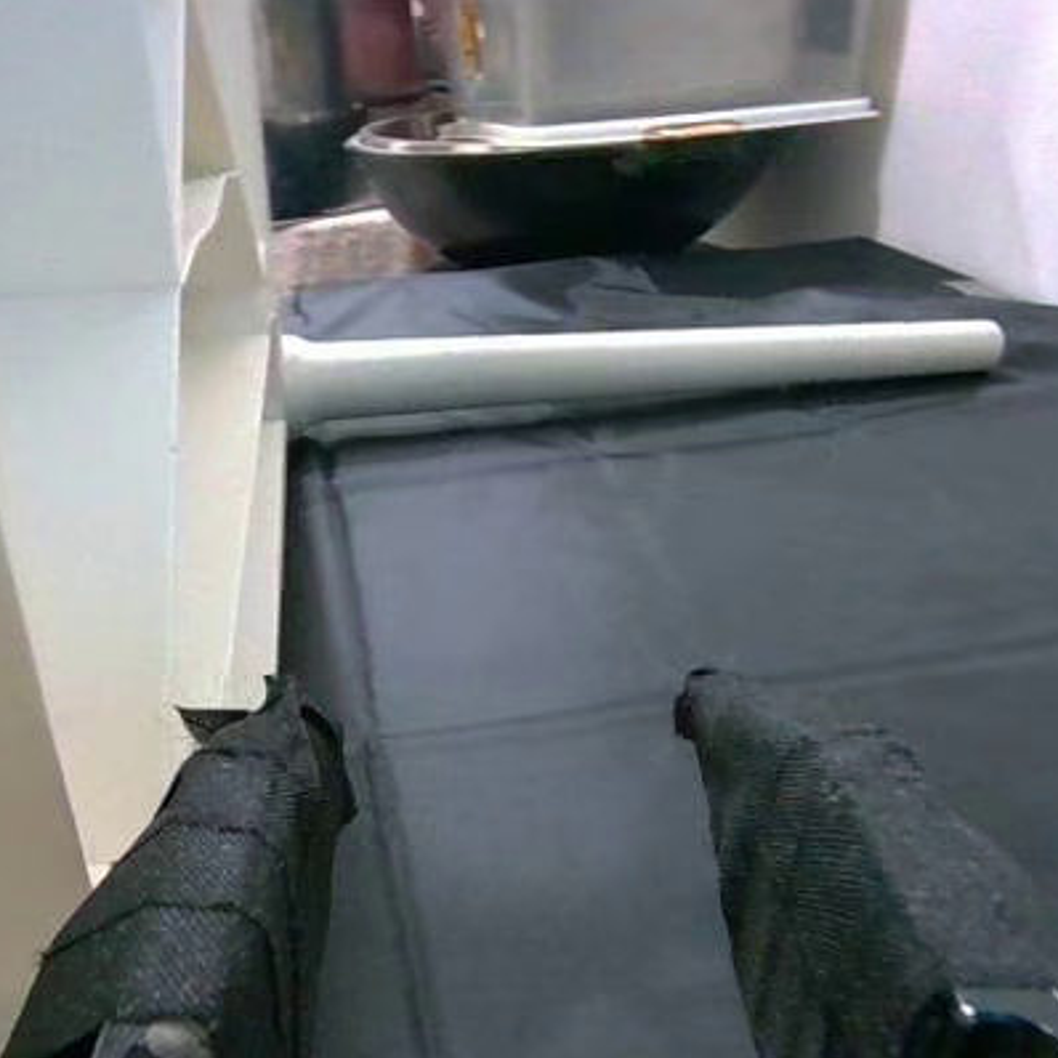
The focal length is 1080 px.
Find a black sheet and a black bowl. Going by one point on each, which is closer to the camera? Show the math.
Black sheet: at (1024, 564), depth ≈ 42.1 cm
Black bowl: at (485, 206), depth ≈ 87.9 cm
Comparison: 42.1 < 87.9
Answer: black sheet
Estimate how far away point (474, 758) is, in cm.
32.8
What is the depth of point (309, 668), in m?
0.374
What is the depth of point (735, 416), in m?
0.580
